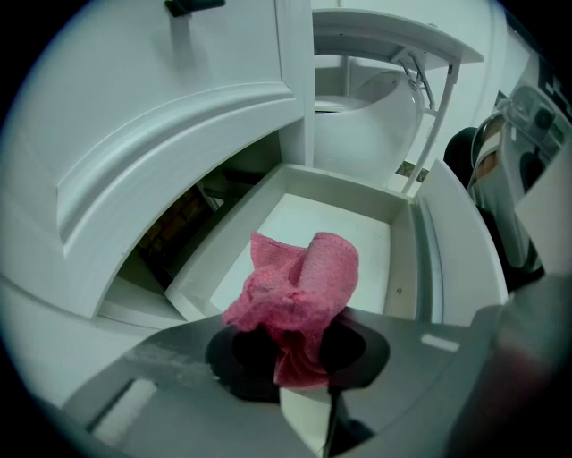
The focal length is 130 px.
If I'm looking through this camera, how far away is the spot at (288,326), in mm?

Somewhere near 62 mm.

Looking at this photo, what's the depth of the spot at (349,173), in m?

Depth: 0.530 m.

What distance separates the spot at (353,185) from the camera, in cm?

Roughly 19.4 cm from the viewpoint.

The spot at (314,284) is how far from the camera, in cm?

The spot at (314,284) sits about 7.2 cm away.

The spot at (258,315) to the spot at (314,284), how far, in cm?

It comes to 3.4 cm.

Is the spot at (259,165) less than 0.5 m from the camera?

Yes.

